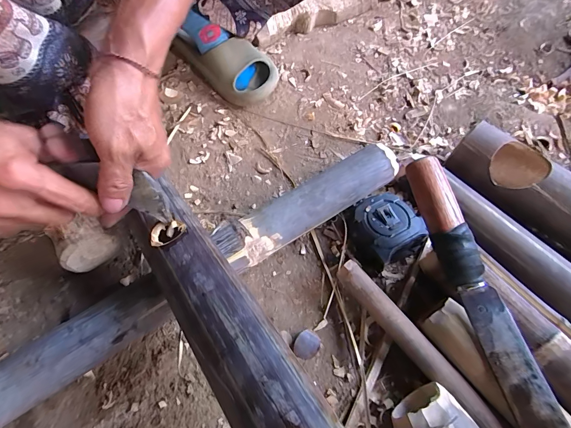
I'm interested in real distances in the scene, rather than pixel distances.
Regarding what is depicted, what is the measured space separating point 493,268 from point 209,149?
0.400m

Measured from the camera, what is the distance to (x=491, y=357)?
293 millimetres

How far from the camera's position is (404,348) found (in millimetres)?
328

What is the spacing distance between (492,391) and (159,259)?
1.077 ft

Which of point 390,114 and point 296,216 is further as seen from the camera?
point 390,114

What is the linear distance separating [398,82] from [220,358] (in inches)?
20.69

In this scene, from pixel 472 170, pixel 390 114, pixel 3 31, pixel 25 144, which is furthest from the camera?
pixel 390 114

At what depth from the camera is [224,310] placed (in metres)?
0.244

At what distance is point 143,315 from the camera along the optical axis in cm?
32.3

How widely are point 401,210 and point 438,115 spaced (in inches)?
9.09

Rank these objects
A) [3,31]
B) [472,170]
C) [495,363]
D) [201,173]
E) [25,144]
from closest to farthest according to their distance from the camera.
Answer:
[3,31] < [25,144] < [495,363] < [472,170] < [201,173]

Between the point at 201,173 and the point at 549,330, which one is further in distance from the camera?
the point at 201,173

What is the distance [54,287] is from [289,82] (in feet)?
1.537

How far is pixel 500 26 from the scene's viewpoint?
0.635 meters

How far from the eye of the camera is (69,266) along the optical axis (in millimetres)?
360

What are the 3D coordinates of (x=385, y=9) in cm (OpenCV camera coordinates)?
(21.0, -43.0, 67.0)

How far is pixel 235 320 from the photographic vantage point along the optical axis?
0.238 metres

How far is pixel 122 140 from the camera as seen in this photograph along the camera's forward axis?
9.28 inches

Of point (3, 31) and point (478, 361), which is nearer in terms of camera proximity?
point (3, 31)

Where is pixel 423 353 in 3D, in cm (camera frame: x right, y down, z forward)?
(13.5, 13.7, 31.4)

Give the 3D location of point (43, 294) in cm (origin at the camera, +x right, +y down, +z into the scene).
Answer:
(-29.1, 9.7, 38.4)

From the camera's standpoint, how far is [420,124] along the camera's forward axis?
512 millimetres

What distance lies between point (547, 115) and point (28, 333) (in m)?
0.784
